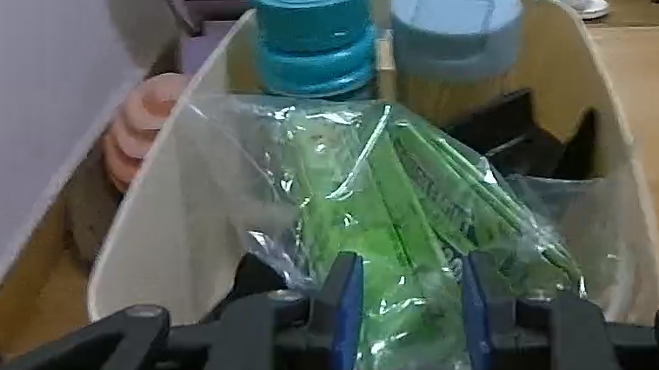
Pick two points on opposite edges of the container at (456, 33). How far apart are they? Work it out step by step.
Real span ≈ 4.6 cm
Opposite edges: (392, 52), (518, 52)
Span in the image = 518 - 392 = 126 px
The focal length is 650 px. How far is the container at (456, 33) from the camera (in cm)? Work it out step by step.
Distance = focal length × real span / span in the image = 650 × 4.6 / 126 = 23.7 cm
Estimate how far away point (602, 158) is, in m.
0.197
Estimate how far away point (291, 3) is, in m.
0.218
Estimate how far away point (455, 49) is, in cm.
22.4
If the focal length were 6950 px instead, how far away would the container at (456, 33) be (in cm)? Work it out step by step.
Distance = focal length × real span / span in the image = 6950 × 4.6 / 126 = 253.7 cm
